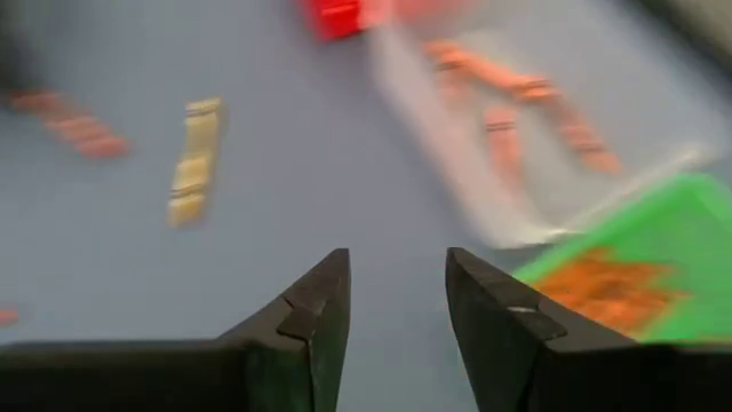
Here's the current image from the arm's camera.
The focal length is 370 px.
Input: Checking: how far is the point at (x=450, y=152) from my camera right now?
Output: The point at (x=450, y=152) sits about 0.264 m away.
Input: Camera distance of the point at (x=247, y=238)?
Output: About 0.233 m.
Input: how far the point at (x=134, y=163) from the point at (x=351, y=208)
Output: Estimated: 0.150 m.
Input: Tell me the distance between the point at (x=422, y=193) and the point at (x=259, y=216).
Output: Roughly 0.109 m.
